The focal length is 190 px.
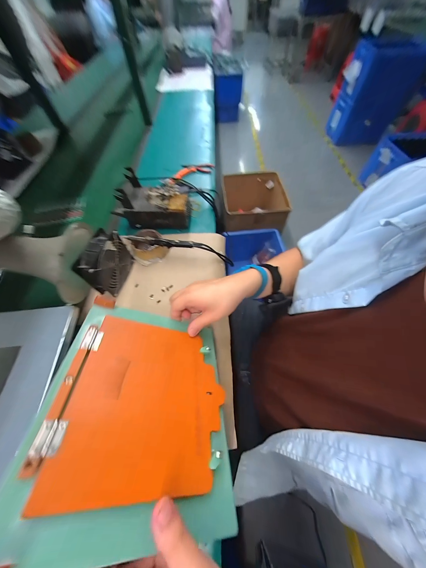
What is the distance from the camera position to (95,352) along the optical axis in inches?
9.67

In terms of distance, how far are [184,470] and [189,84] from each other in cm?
222.3

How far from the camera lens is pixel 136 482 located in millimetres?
180

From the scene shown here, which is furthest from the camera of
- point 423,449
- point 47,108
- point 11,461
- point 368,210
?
point 47,108

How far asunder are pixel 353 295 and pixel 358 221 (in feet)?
0.35

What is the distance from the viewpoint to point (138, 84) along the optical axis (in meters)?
0.83

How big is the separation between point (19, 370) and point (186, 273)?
38.7cm

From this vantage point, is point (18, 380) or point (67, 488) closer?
point (67, 488)

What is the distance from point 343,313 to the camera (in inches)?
9.13

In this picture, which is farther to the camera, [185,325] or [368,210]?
[185,325]

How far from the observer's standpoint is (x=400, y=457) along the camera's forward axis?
0.15 metres

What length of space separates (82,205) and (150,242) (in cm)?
36.3

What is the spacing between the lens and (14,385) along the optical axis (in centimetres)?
35.1

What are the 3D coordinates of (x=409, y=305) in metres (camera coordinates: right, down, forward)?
(0.179, 0.019, 0.172)

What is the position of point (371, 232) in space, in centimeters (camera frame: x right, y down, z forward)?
(19.4, -6.3, 23.0)

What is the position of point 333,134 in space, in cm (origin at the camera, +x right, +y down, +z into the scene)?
(120.1, -149.0, 188.0)

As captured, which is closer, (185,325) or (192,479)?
(192,479)

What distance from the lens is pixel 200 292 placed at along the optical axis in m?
0.32

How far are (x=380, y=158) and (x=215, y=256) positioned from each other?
1837 mm

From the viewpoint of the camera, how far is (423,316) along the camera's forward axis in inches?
6.40

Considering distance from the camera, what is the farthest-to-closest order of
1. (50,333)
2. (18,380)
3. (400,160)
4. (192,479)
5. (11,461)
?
(400,160) → (50,333) → (18,380) → (11,461) → (192,479)

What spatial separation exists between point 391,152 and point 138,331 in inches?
84.87

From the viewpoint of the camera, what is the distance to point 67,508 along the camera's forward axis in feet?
0.50
